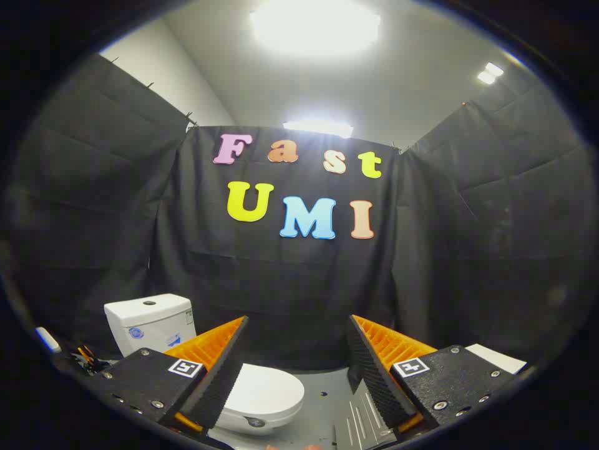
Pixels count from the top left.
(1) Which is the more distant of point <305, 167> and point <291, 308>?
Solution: It's point <305, 167>.
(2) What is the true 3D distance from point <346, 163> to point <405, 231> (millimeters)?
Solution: Estimated: 745 mm.
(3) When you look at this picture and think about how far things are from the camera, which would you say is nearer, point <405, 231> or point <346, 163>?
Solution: It's point <405, 231>.
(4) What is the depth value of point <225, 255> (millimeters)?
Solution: 1185 mm from the camera.
